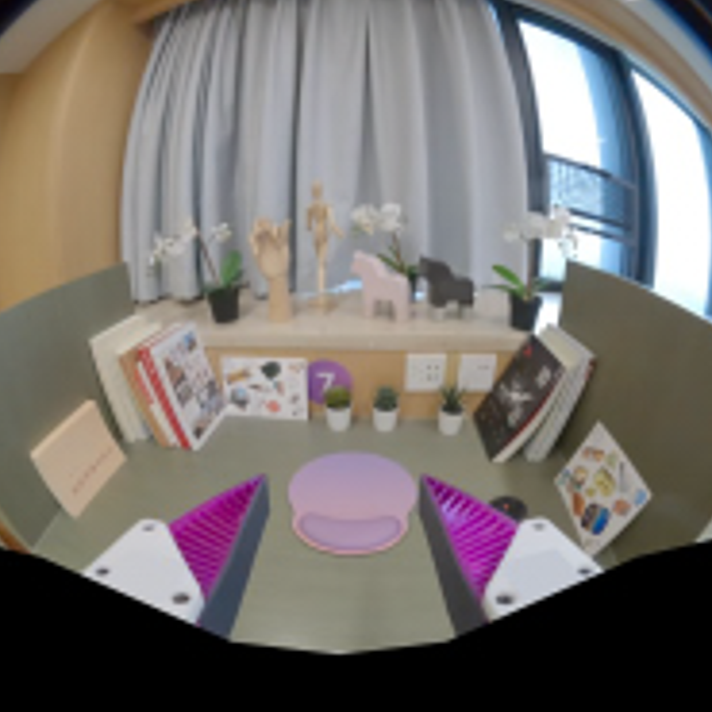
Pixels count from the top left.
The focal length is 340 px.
From where the picture was taken, the surface at (413, 448) is about 690 millimetres away.
The vector from the surface at (259, 263) to the surface at (413, 448) has a length of 535 millimetres.
Between the surface at (213, 163) and the surface at (563, 213), the object deeper in the scene is the surface at (213, 163).
The depth at the surface at (259, 263) is 735 millimetres.
